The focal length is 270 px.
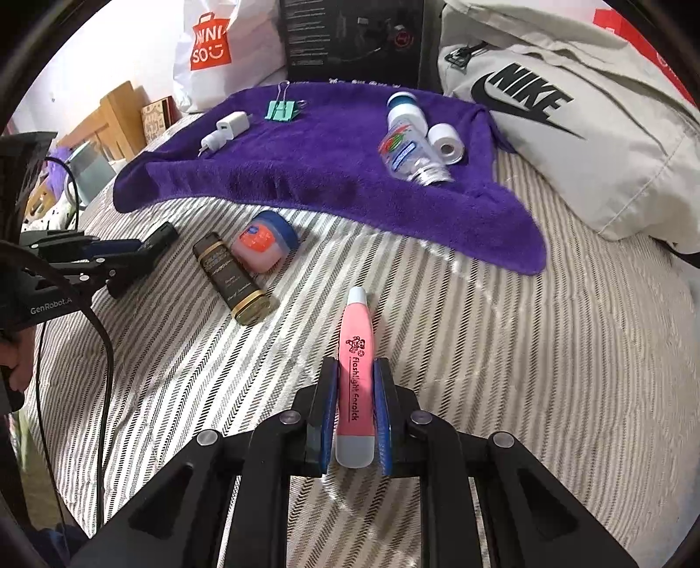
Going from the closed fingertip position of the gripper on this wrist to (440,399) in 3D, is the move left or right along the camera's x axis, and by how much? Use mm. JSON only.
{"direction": "right", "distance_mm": 40}

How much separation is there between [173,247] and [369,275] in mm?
158

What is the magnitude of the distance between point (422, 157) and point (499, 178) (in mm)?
102

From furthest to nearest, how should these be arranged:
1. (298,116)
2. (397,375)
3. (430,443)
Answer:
(298,116) → (397,375) → (430,443)

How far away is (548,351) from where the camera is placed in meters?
0.127

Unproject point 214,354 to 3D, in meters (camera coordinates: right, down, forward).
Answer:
(-0.080, 0.032, 0.134)

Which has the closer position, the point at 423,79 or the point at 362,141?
the point at 362,141

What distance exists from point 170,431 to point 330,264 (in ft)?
0.456

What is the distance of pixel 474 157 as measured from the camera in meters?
0.178

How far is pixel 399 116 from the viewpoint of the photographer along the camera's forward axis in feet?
0.651

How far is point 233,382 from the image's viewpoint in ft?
0.414

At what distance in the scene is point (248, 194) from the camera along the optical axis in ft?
0.602

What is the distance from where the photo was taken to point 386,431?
0.240 feet

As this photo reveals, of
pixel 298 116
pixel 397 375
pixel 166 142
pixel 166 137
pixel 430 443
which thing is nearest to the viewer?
pixel 430 443

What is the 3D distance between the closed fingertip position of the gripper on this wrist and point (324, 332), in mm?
27

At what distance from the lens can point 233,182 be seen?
17.5cm

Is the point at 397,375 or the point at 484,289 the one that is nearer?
the point at 397,375

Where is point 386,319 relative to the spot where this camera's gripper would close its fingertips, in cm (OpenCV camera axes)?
(1.5, -2.4, 1.3)

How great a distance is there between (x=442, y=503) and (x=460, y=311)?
0.113m

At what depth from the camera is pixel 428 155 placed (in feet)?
0.526

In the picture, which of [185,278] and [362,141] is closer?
[185,278]

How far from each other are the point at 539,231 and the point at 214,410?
221 mm

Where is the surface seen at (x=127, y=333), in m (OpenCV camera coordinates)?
(-0.163, 0.026, 0.140)

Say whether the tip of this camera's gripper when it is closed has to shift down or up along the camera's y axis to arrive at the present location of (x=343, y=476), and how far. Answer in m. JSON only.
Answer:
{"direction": "down", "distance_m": 0.045}

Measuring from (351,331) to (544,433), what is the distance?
0.120 metres

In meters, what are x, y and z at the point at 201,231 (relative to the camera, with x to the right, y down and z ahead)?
(-0.123, -0.052, 0.184)

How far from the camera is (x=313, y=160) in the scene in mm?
214
